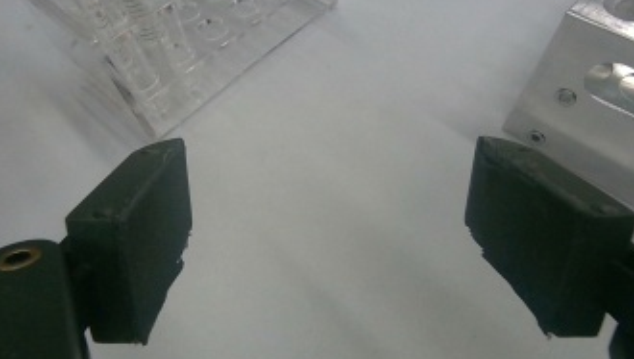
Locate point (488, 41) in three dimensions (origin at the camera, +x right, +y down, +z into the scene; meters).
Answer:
(0.104, -0.084, 0.255)

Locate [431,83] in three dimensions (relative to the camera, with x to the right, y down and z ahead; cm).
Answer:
(6.5, -5.5, 24.0)

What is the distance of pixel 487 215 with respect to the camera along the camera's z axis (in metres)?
0.10

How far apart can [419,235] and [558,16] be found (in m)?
0.18

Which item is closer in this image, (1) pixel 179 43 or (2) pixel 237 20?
(1) pixel 179 43

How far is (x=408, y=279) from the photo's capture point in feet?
0.60

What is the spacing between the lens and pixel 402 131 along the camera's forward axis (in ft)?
0.73

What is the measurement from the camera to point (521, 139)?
0.715ft

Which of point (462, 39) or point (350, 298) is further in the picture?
point (462, 39)

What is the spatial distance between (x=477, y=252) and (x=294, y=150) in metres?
0.10

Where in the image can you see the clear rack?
(210, 25)

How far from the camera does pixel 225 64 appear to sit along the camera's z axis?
0.808 ft

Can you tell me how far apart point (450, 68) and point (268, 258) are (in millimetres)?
153

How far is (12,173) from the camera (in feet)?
0.72

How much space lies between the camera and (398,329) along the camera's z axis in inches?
6.80

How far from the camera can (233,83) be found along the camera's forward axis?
24.6 cm

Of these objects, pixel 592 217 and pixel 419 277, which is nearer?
pixel 592 217

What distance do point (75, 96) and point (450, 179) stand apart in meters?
0.22
